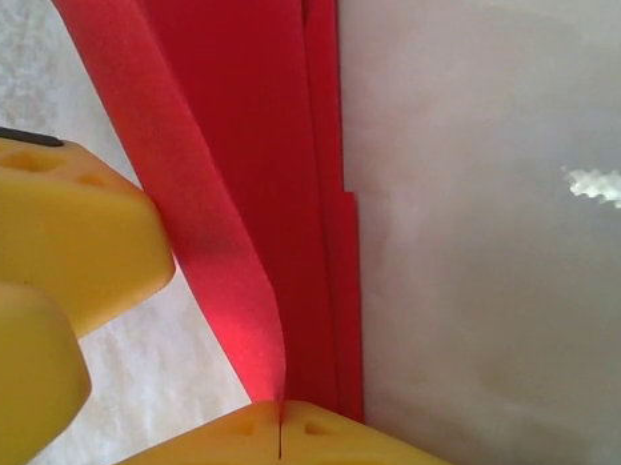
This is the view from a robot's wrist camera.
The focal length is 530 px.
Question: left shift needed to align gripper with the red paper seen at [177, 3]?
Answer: Yes.

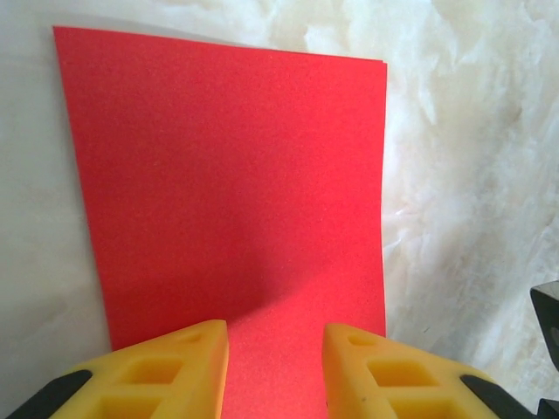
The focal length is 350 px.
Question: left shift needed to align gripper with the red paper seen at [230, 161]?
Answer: Yes.

